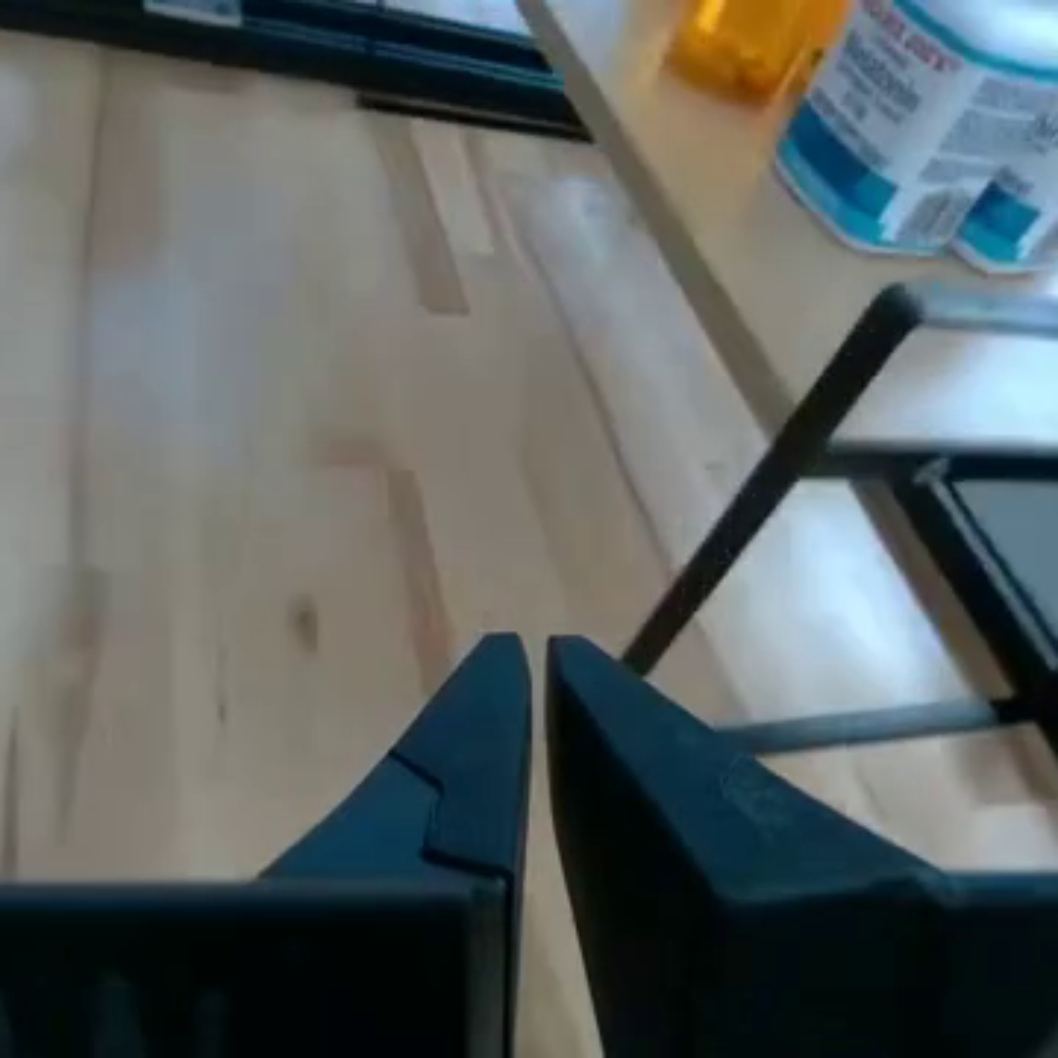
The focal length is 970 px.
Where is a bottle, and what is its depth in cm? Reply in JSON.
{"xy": [936, 77], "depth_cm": 22.1}
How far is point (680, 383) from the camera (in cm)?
44.6
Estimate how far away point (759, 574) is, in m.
0.378
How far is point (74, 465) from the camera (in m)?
0.321
